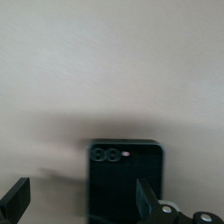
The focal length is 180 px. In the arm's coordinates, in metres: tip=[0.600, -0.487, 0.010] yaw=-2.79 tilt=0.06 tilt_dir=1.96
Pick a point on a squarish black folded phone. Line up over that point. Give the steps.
Squarish black folded phone: at (119, 184)
Where the gripper would land: (84, 175)
Offset right in the image ~ 0.032 m
Offset up in the image ~ 0.002 m
Image right, in the arm's axes = (cos(yaw), sin(yaw)) = (cos(-2.79), sin(-2.79)) = (-0.939, -0.344)
Image up, in the arm's axes = (-sin(yaw), cos(yaw)) = (0.344, -0.939)
Move = offset right * image right + offset up * image up = 0.032 * (-0.939, -0.344) + 0.002 * (0.344, -0.939) = (-0.029, -0.013) m
Goal = tip + move = (0.600, -0.487) + (-0.029, -0.013) = (0.571, -0.500) m
Distance to move = sqrt((-0.029)**2 + (-0.013)**2) = 0.032 m
Lined up before the move (within 0.02 m)? 0.032 >= 0.02, so no
